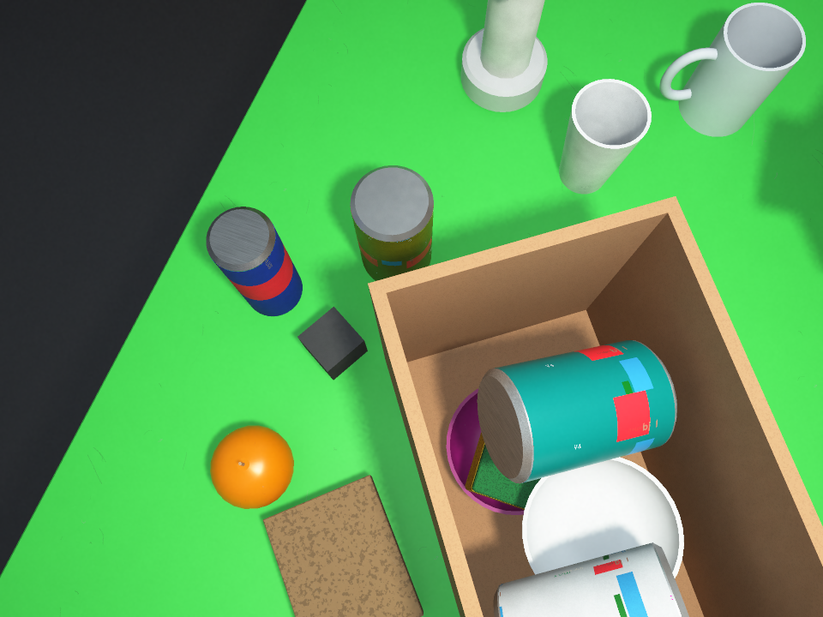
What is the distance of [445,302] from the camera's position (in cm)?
47.1

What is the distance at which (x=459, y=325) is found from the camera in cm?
54.5

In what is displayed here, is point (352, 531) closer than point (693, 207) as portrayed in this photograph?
Yes

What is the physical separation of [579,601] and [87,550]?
0.416m

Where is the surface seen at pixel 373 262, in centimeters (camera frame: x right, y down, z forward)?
(-3.3, -4.0, 59.2)

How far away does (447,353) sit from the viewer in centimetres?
62.3

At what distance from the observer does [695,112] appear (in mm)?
669

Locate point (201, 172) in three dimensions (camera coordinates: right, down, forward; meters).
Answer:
(-0.453, -0.294, 1.477)

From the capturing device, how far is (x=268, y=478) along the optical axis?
0.542 metres

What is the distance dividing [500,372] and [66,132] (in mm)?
1422

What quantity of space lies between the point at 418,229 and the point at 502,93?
0.214m

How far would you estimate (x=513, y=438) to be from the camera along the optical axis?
415mm

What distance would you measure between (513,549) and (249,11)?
1432 mm

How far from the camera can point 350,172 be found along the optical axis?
2.226 feet

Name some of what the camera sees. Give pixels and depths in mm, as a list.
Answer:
- block [333, 343]: 588 mm
- cup [604, 123]: 632 mm

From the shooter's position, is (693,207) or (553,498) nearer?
(553,498)

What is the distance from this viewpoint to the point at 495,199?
669 mm

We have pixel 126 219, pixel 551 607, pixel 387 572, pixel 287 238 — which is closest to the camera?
pixel 551 607
